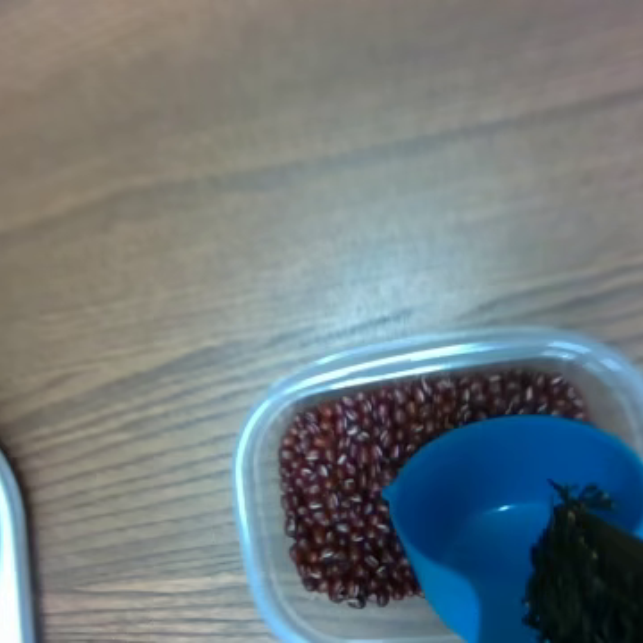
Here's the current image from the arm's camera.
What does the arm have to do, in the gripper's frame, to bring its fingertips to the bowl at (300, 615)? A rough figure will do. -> 15mm right / 130mm down / 87mm forward
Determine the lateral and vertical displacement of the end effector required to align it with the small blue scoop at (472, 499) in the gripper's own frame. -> 85mm right / 95mm down
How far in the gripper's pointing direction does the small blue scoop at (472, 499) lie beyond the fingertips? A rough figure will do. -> 114mm
